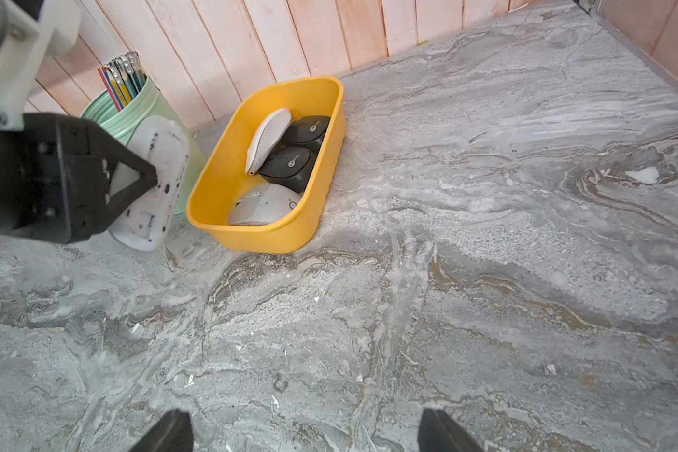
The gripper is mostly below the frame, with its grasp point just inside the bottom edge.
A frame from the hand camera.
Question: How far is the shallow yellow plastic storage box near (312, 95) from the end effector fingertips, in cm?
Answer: 44 cm.

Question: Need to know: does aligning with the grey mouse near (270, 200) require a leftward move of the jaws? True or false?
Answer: True.

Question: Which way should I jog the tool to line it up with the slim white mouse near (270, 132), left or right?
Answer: Left.

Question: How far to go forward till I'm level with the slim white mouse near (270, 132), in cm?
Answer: 40 cm.

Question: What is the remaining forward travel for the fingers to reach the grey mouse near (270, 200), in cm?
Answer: 30 cm.

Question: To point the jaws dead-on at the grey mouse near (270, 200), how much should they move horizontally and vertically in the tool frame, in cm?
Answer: 5 cm left, then 4 cm down.

